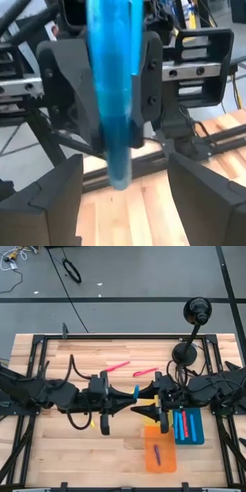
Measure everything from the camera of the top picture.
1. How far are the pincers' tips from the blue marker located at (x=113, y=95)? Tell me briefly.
Approximately 4.8 centimetres.
